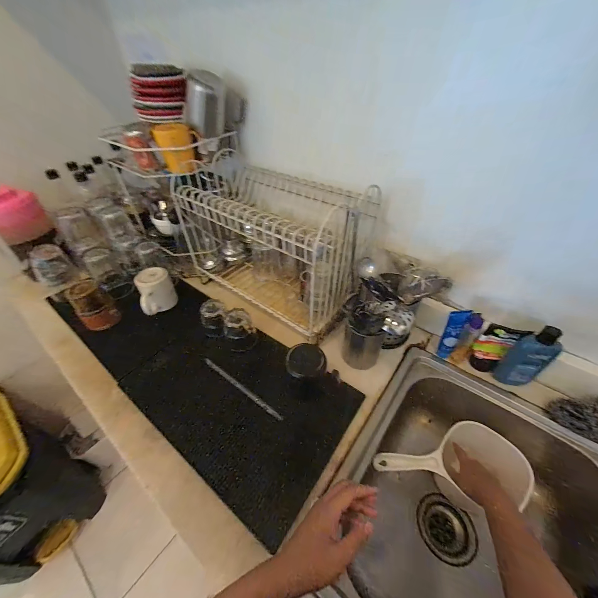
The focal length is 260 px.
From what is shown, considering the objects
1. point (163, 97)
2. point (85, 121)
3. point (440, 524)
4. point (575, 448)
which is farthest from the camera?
point (85, 121)

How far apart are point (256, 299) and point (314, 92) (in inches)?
19.87

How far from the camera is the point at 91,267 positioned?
2.314 ft

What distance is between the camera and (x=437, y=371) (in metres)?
0.581

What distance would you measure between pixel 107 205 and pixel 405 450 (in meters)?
0.983

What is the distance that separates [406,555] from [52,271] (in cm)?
104.7

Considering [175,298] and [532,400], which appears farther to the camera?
[175,298]

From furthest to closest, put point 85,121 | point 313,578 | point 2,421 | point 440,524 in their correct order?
point 85,121 > point 2,421 > point 440,524 > point 313,578

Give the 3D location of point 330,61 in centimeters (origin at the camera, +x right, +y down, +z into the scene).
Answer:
(6.8, -51.3, 57.0)

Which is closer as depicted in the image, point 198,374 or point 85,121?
point 198,374

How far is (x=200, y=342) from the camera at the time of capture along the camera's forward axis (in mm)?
601

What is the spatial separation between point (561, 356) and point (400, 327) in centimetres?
33.7

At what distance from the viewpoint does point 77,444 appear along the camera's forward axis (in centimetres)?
109.7

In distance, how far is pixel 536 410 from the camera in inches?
20.20

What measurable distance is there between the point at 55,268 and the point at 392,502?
997mm

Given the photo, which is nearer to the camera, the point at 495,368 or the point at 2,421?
the point at 495,368

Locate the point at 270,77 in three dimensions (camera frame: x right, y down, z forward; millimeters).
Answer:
(-66, -509, 607)

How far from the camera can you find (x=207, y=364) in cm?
57.2

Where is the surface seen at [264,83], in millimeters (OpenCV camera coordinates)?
(-80, -502, 616)

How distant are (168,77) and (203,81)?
118 mm

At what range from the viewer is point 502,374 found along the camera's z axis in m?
0.534

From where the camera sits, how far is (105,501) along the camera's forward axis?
3.581 feet

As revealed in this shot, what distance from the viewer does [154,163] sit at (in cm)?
64.0
